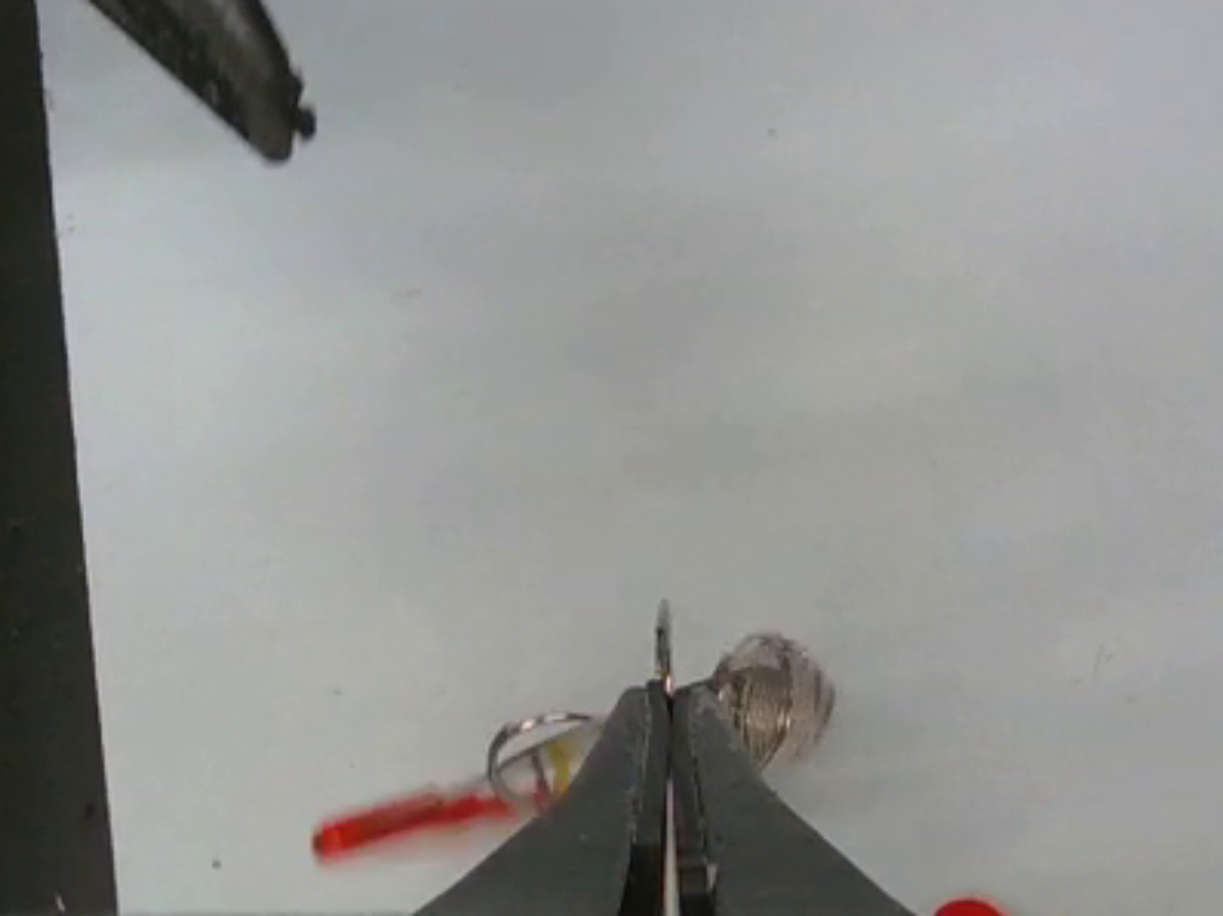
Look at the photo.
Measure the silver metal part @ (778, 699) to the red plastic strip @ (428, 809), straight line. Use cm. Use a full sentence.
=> The real-world distance between the silver metal part @ (778, 699) and the red plastic strip @ (428, 809) is approximately 9.1 centimeters.
